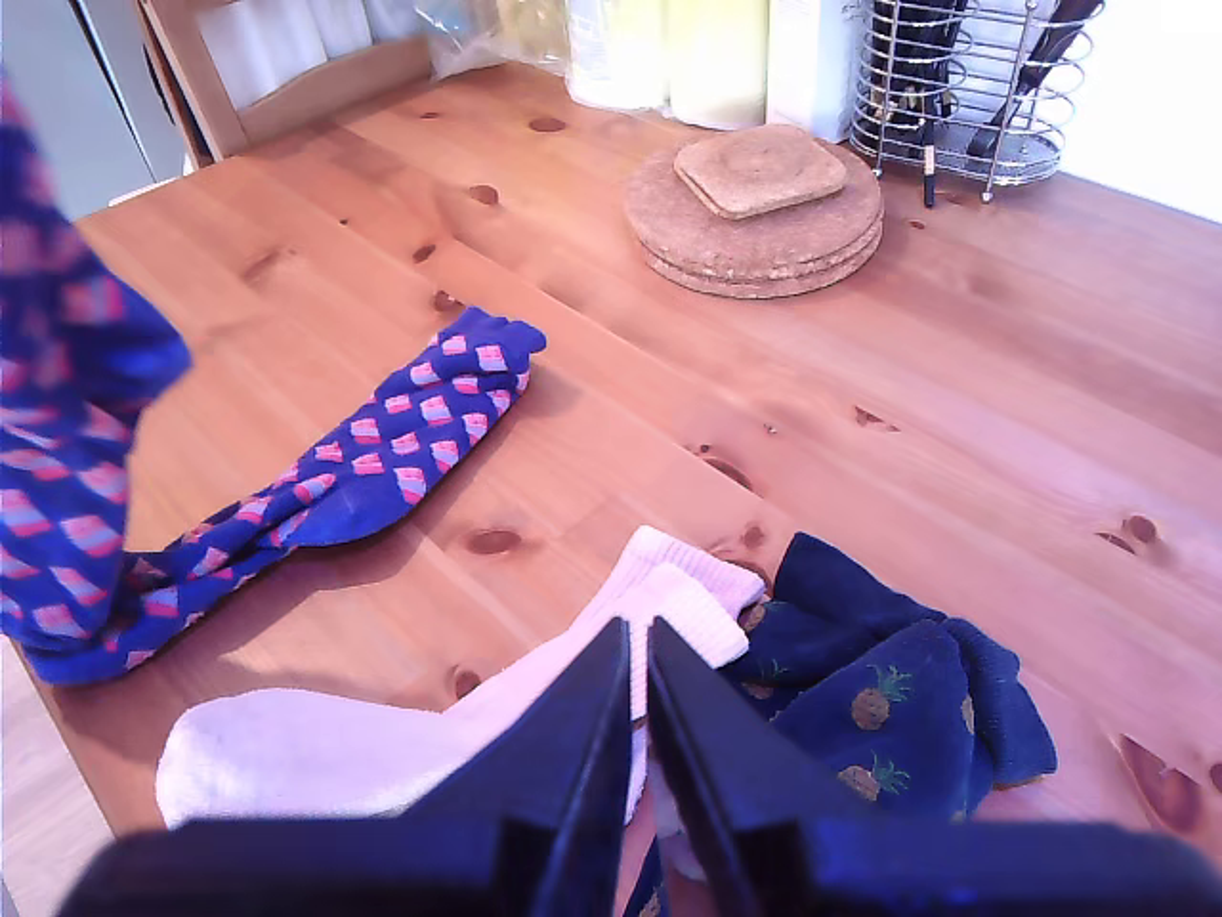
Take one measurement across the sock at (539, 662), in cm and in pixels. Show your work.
True span ≈ 25.2 cm
Edges: (162, 812), (755, 577)
Span in pixels = √((755 - 162)² + (812 - 577)²) = 638 px
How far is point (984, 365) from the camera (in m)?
0.52
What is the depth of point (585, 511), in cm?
46.1
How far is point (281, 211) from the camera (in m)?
0.71
